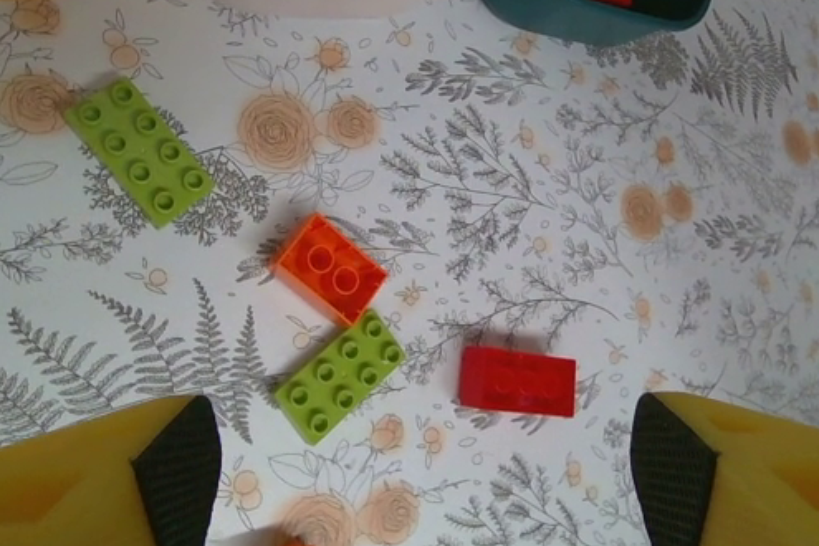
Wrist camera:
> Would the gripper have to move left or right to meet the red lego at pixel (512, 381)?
Right.
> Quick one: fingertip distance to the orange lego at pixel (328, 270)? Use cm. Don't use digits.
Twenty-one centimetres.
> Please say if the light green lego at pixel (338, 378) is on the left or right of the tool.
Left.
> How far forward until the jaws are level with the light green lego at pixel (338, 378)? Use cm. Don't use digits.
Seventeen centimetres.
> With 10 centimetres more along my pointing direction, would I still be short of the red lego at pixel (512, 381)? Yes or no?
Yes.
